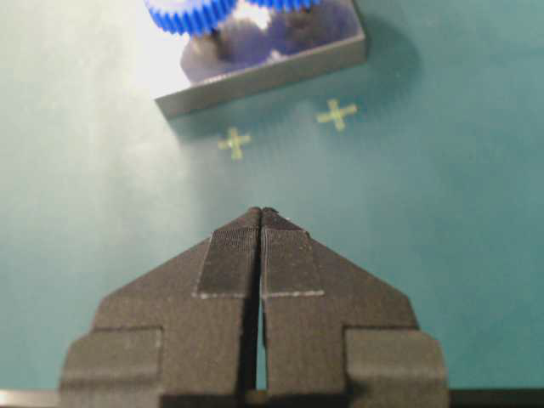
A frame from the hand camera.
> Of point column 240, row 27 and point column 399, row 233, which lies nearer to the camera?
Point column 399, row 233
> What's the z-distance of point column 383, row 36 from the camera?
39.1 cm
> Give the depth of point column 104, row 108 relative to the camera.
41.0 cm
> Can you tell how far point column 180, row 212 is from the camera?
35.5 cm
